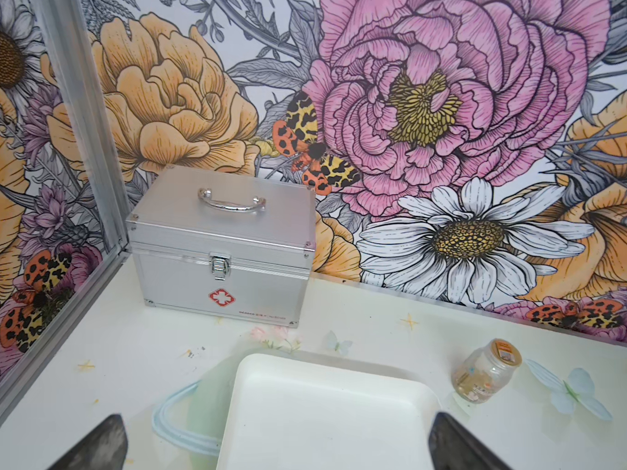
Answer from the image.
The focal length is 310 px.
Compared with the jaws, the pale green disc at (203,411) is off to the left.
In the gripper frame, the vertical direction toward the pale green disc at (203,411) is down.
